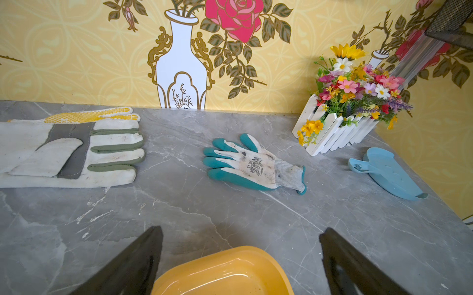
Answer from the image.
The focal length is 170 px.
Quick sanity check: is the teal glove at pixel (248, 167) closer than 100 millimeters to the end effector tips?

No

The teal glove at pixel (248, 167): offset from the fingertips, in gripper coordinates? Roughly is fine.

It's 2 centimeters right, 11 centimeters down and 23 centimeters forward in the gripper's frame.

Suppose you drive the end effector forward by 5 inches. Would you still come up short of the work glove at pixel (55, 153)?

Yes

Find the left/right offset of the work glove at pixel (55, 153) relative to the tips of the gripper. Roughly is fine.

That's 32 centimeters left.

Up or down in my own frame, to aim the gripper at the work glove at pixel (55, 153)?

In the end effector's frame, pointing straight at the work glove at pixel (55, 153) requires the gripper to move down.

